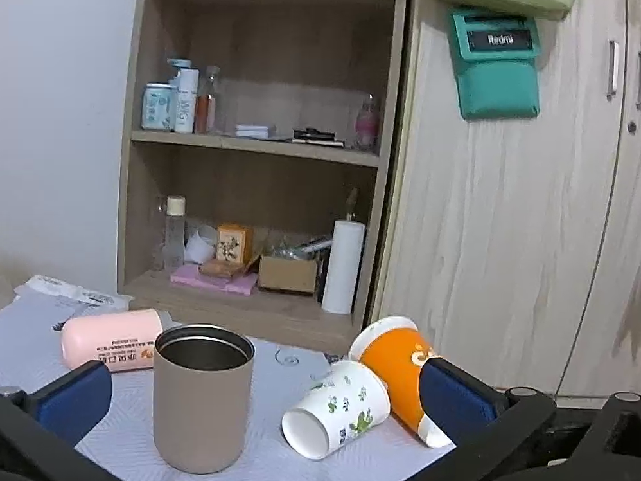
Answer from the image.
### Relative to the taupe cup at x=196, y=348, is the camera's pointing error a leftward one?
no

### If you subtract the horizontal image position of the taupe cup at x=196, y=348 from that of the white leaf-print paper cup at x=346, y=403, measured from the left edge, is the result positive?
yes

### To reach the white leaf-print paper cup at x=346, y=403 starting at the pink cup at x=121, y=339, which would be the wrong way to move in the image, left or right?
left

